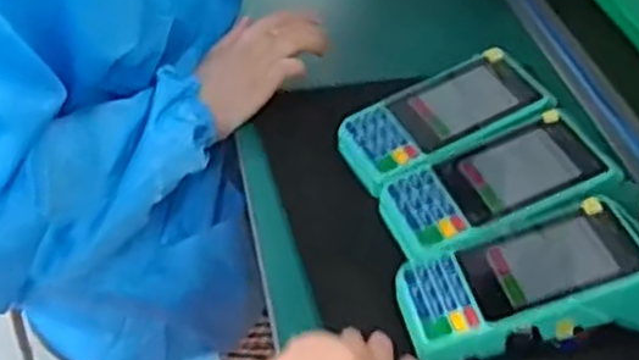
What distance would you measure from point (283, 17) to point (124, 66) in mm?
156

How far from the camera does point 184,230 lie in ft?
2.316

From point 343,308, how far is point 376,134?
14.7 centimetres

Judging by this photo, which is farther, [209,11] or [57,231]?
[209,11]

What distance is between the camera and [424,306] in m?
0.503

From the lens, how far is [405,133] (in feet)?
2.006

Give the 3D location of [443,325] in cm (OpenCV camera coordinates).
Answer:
(7.2, 8.4, 48.9)

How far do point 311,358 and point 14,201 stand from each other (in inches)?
9.66

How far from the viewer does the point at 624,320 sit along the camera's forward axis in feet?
1.626

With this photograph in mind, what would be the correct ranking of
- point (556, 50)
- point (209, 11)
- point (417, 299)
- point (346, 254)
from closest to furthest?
1. point (417, 299)
2. point (346, 254)
3. point (209, 11)
4. point (556, 50)

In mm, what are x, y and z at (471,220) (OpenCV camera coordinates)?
(100, 26, 552)

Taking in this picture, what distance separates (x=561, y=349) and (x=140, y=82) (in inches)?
14.23

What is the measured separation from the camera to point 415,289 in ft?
1.694

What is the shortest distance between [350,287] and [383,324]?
1.61 inches

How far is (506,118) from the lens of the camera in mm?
600

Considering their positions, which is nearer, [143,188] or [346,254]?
[346,254]

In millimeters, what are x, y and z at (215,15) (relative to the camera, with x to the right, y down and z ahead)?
(-92, -146, 749)

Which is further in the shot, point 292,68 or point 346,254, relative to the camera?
point 292,68

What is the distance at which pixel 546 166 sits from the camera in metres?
0.561

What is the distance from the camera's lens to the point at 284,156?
661mm

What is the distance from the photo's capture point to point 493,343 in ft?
1.585

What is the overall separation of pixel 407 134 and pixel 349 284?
128mm

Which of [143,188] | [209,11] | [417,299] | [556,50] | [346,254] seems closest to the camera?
[417,299]
